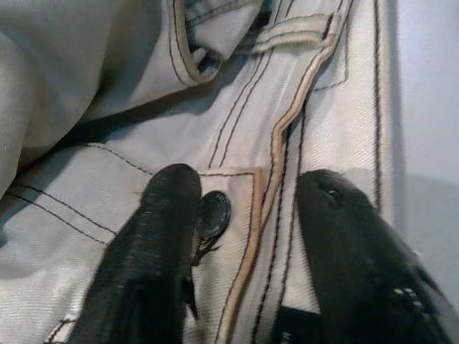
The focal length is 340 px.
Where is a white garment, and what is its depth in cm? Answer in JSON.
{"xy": [65, 43], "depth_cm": 11.6}
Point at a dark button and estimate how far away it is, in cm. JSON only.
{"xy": [215, 213], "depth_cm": 11.0}
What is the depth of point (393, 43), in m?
0.113
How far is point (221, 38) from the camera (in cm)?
13.4
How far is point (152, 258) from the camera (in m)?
0.063
